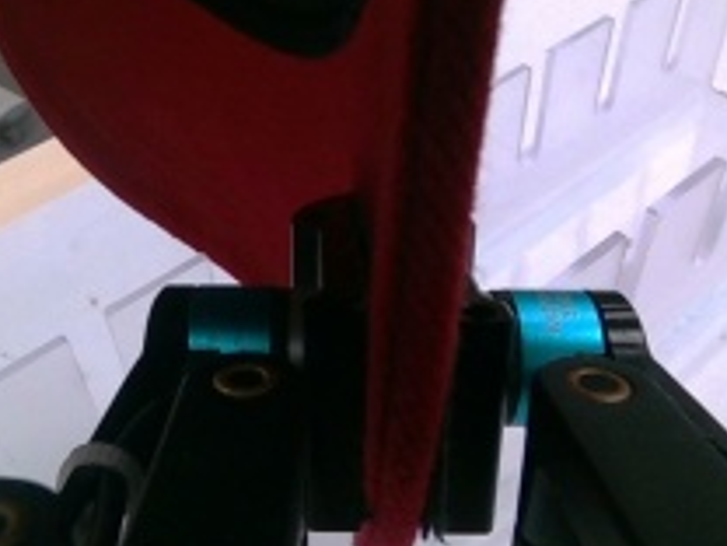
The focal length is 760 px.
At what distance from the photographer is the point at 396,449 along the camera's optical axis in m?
0.080

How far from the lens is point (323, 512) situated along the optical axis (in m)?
0.087

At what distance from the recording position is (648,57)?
274 millimetres

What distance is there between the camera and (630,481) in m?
0.064

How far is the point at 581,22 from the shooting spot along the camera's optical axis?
36.7cm

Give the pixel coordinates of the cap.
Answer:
(228,71)

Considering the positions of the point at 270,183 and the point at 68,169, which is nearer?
the point at 270,183

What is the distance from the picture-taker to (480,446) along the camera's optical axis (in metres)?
0.087

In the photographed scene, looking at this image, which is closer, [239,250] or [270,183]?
[270,183]

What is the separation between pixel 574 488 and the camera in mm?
70

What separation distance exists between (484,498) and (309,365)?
2.6cm

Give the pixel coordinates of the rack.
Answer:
[683,159]

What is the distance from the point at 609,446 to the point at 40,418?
0.489ft

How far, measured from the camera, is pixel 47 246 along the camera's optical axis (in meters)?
0.289

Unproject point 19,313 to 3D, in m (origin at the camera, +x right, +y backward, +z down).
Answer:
(-0.125, -0.267, 0.015)

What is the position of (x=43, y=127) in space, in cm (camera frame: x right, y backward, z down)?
(-63.5, -144.4, -28.8)

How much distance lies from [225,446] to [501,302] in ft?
0.122

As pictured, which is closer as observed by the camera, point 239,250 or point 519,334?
point 519,334

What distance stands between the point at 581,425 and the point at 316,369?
28mm
